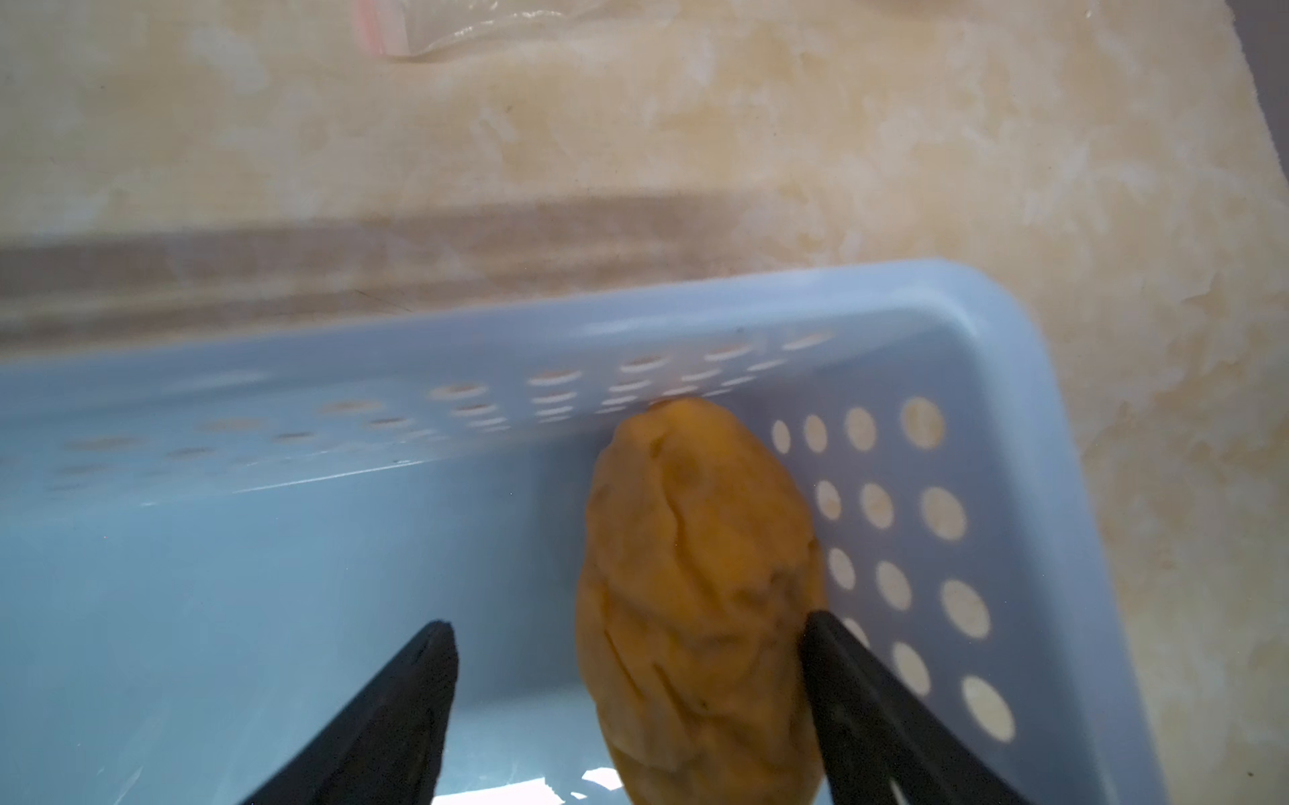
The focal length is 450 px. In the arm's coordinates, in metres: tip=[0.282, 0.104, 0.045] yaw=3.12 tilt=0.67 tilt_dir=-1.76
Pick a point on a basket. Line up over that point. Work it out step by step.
Basket: at (975, 300)
Going straight down, the gripper lands at: (631, 645)
Offset right in the picture ~ 0.047 m
Offset up in the picture ~ 0.057 m
Picture right, in the arm's axes = (cos(yaw), sin(yaw)) = (cos(3.12), sin(3.12)) = (-1.000, 0.022)
Picture up, in the arm's axes = (-sin(yaw), cos(yaw)) = (-0.022, -1.000)
Move = offset right * picture right + offset up * picture up = 0.047 * (-1.000, 0.022) + 0.057 * (-0.022, -1.000) = (-0.048, -0.056) m
Target = tip + move = (0.282, 0.104) + (-0.048, -0.056) = (0.234, 0.048) m
Distance to move = sqrt((-0.048)**2 + (-0.056)**2) = 0.074 m
Lined up before the move (within 0.02 m)? 0.074 >= 0.02, so no
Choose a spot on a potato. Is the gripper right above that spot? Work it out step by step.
Potato: at (699, 571)
Going straight down, the gripper lands at: (631, 645)
Offset right in the picture ~ 0.011 m
Offset up in the picture ~ 0.016 m
Picture right, in the arm's axes = (cos(yaw), sin(yaw)) = (cos(3.12), sin(3.12)) = (-1.000, 0.022)
Picture up, in the arm's axes = (-sin(yaw), cos(yaw)) = (-0.022, -1.000)
Move = offset right * picture right + offset up * picture up = 0.011 * (-1.000, 0.022) + 0.016 * (-0.022, -1.000) = (-0.011, -0.016) m
Target = tip + move = (0.282, 0.104) + (-0.011, -0.016) = (0.271, 0.088) m
Distance to move = sqrt((-0.011)**2 + (-0.016)**2) = 0.019 m
Lined up (within 0.02 m)? 0.019 < 0.02, so yes
